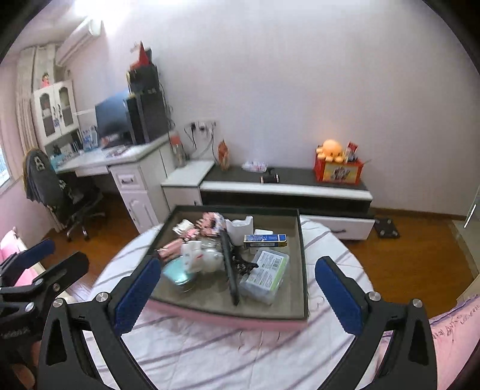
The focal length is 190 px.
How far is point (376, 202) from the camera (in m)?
1.371
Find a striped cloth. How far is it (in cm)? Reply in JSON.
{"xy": [209, 353], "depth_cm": 20.6}
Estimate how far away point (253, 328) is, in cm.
23.6
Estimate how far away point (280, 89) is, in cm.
107.3
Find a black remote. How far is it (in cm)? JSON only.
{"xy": [229, 264], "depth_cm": 29.0}
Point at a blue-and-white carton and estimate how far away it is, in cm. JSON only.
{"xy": [264, 238], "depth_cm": 33.9}
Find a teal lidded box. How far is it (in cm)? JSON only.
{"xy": [177, 270], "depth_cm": 29.8}
